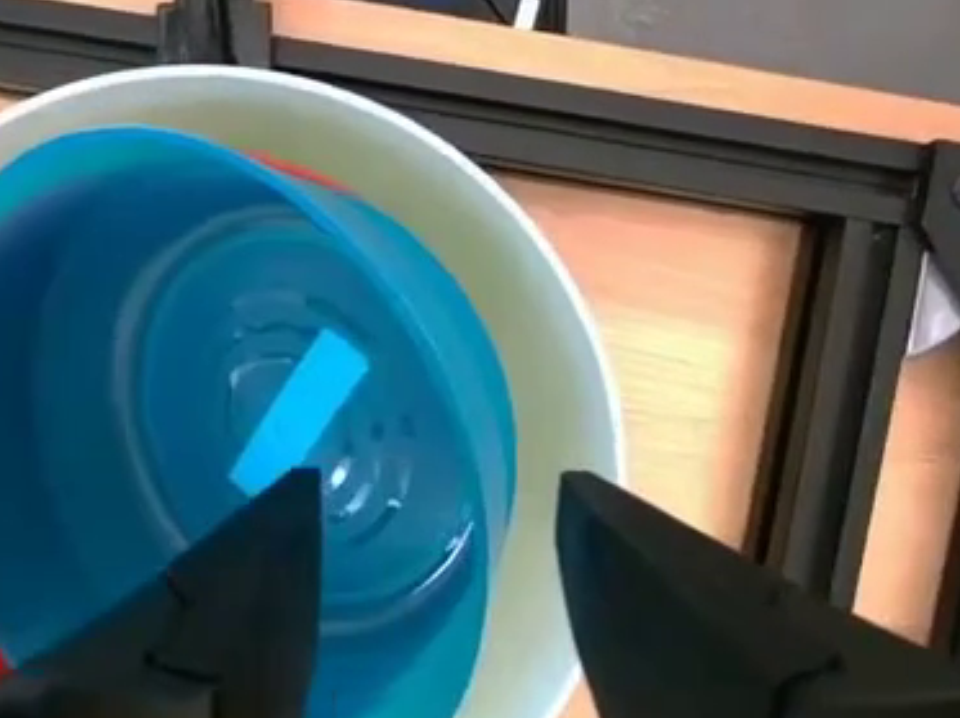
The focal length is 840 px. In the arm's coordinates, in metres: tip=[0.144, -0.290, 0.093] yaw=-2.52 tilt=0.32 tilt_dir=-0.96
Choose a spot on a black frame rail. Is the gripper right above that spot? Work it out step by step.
Black frame rail: pixel (631, 109)
Spot straight below the gripper: (416, 438)
Error right in the picture ~ 0.050 m
Error up in the picture ~ 0.075 m
Picture right, in the arm's axes = (cos(yaw), sin(yaw)) = (cos(-2.52), sin(-2.52)) = (-0.813, -0.582)
Picture up, in the arm's axes = (-sin(yaw), cos(yaw)) = (0.582, -0.813)
Move = error right * picture right + error up * picture up = 0.050 * (-0.813, -0.582) + 0.075 * (0.582, -0.813) = (0.003, -0.090) m
Goal = tip + move = (0.144, -0.290) + (0.003, -0.090) = (0.147, -0.380) m
Length of the move = sqrt(0.003**2 + (-0.090)**2) = 0.090 m
Lined up (within 0.02 m)? 0.090 >= 0.02, so no
